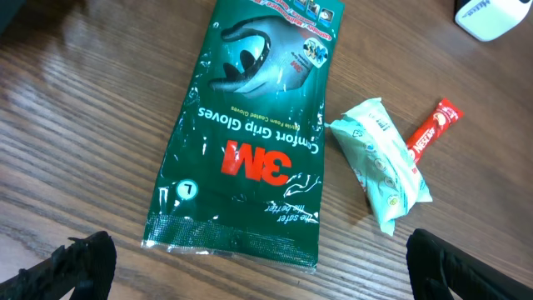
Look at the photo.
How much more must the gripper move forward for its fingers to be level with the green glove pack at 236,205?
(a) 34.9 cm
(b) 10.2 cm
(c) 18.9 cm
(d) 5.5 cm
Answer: (b) 10.2 cm
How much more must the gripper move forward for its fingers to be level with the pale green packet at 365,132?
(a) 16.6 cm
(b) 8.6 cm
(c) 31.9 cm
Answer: (a) 16.6 cm
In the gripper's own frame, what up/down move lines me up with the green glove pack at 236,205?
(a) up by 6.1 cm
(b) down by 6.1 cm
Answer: (b) down by 6.1 cm
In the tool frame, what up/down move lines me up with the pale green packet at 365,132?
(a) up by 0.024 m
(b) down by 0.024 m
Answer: (b) down by 0.024 m
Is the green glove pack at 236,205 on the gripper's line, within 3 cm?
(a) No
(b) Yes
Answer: (a) No
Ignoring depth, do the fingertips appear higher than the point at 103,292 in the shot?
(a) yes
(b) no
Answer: (a) yes
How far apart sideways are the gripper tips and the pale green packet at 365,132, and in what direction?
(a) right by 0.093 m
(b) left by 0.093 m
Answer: (a) right by 0.093 m
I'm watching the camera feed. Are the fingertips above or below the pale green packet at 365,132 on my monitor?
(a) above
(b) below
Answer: (b) below
